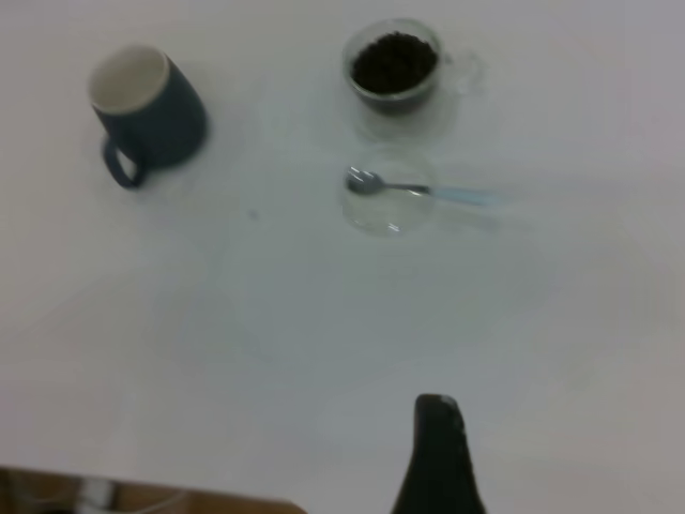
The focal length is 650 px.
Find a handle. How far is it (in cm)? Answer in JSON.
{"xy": [472, 197], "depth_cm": 55.5}
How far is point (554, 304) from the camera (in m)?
0.501
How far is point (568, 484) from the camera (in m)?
0.447
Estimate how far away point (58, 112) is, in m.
0.692
